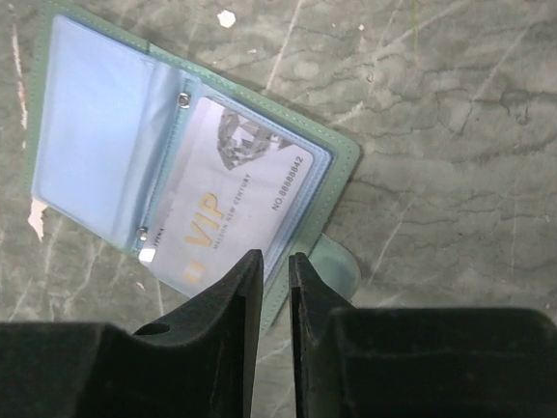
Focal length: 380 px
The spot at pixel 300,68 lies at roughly 15.2 centimeters from the camera.
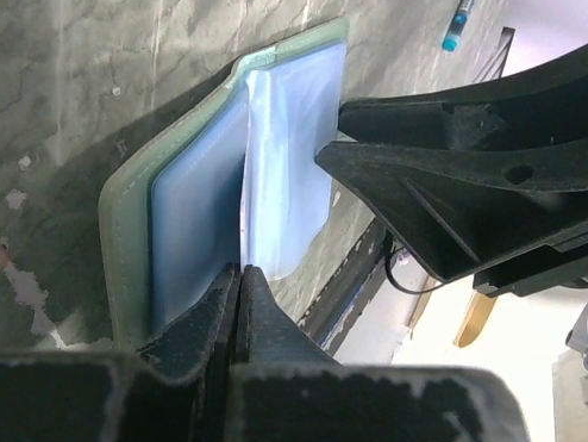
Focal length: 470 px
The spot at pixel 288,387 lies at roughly 3.3 centimeters from the camera.
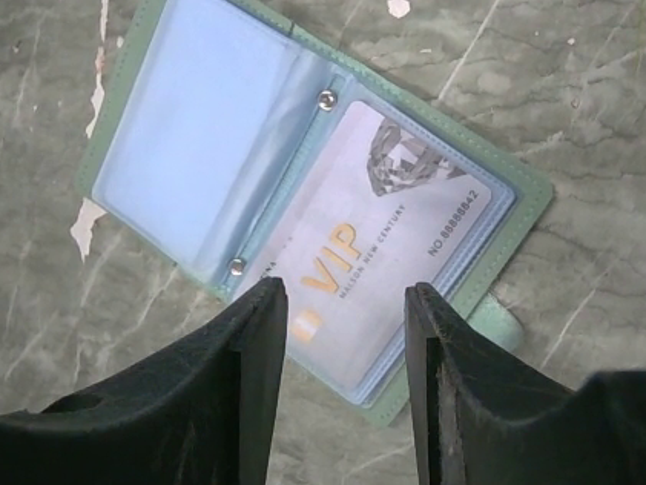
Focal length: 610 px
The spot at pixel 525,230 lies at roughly 18.8 centimeters from the camera.
